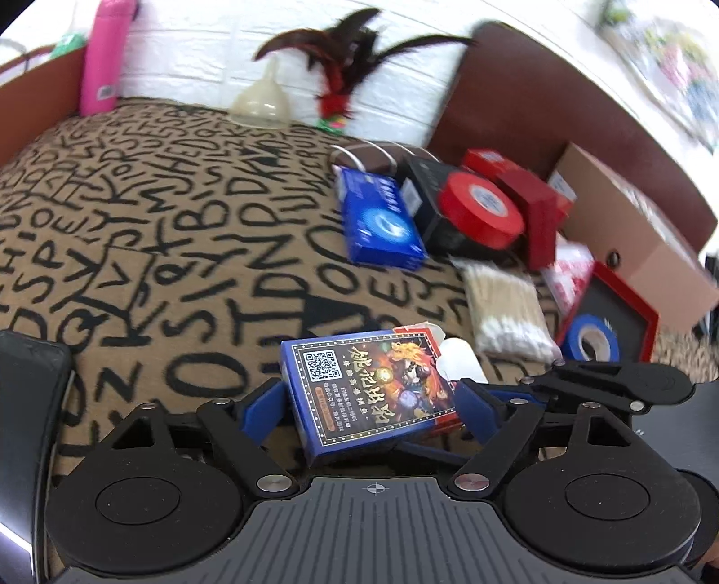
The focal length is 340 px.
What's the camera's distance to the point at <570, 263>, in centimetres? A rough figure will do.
31 cm
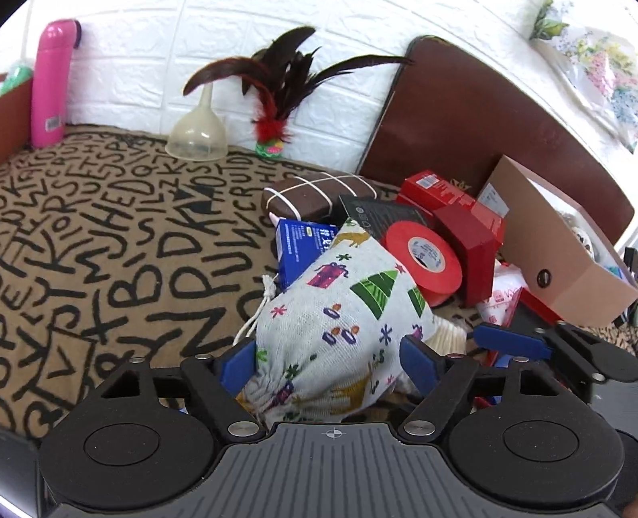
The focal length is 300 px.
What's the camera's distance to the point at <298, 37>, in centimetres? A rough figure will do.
32 cm
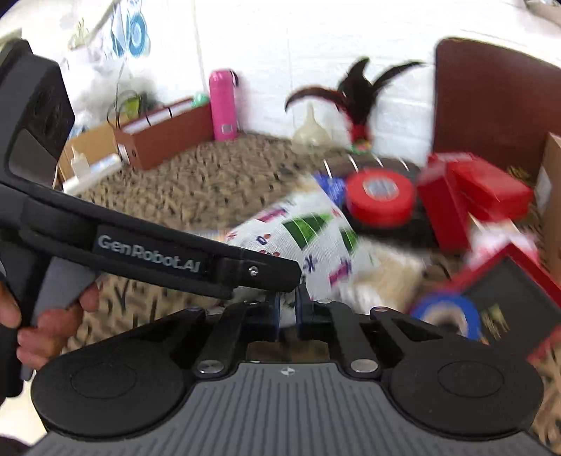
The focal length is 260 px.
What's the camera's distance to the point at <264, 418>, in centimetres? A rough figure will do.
4 cm
